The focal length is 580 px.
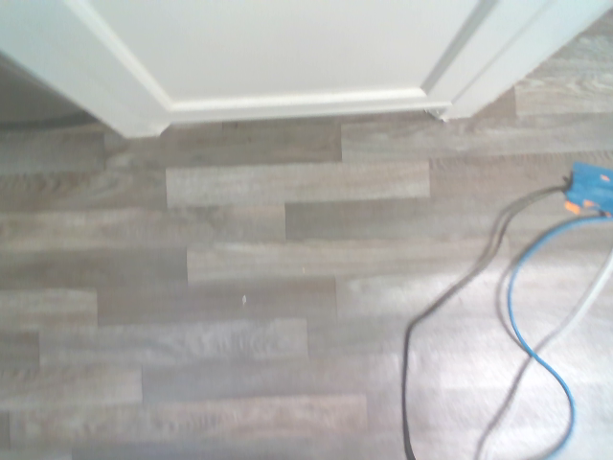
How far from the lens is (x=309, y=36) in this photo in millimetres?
601

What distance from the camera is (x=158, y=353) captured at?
973mm

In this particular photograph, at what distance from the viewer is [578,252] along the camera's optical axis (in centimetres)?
99.2

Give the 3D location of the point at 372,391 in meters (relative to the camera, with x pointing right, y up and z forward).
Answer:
(0.111, -0.269, 0.980)

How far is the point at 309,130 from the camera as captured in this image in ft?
3.223

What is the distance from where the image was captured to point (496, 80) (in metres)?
0.780

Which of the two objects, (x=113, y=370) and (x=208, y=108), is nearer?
(x=208, y=108)

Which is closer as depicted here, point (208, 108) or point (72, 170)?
point (208, 108)

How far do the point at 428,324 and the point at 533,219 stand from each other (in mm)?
252

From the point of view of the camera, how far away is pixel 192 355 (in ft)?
3.196

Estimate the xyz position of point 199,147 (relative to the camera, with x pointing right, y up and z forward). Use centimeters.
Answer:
(-17.9, 14.3, 97.6)

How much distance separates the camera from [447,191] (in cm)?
98.6

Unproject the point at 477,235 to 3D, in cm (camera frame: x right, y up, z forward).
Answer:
(29.1, -0.5, 98.7)

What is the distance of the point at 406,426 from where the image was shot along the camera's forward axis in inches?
38.61

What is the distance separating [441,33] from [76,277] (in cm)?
69.5

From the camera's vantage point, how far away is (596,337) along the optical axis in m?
0.990

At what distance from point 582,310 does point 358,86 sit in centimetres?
55.5

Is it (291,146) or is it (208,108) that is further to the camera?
(291,146)

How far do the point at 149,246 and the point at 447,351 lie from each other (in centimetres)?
53.1

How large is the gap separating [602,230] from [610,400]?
0.287 m

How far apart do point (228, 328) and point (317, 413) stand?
207 millimetres
